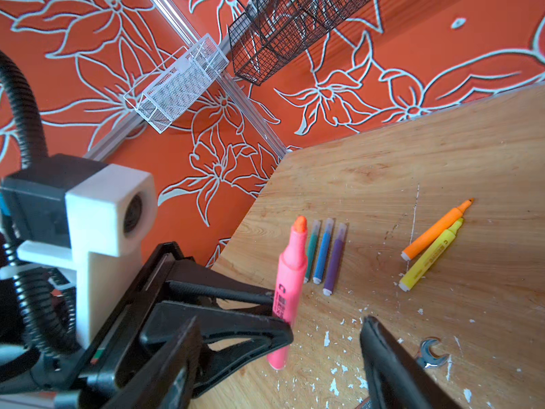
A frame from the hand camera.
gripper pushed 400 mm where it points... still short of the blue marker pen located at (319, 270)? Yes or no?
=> no
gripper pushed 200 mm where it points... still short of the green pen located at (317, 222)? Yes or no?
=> yes
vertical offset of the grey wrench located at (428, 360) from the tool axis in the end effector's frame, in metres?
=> down 0.175 m
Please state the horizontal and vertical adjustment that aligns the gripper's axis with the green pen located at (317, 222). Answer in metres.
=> right 0.085 m, down 0.188 m
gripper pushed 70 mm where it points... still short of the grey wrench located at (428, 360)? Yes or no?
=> yes
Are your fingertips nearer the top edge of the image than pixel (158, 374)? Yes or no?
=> yes
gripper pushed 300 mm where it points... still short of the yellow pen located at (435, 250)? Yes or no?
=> no
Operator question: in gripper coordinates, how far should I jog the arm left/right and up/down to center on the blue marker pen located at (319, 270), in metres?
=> right 0.074 m, down 0.212 m
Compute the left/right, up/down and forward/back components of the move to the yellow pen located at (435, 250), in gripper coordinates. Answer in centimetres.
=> right 21.1 cm, down 11.1 cm, forward 18.2 cm
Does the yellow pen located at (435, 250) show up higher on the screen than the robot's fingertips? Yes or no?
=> yes
